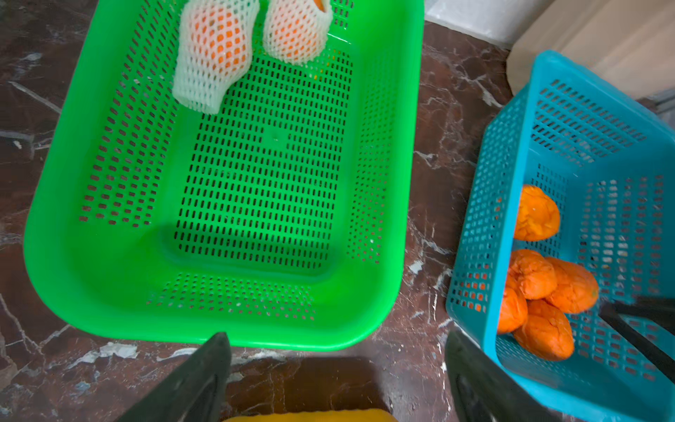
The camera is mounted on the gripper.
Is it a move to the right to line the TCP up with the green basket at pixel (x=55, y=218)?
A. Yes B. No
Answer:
B.
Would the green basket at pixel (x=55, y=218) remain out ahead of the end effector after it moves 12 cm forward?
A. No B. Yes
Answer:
A.
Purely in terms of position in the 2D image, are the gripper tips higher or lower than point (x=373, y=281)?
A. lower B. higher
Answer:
A.
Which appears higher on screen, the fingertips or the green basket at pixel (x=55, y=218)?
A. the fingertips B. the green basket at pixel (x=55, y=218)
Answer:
B.
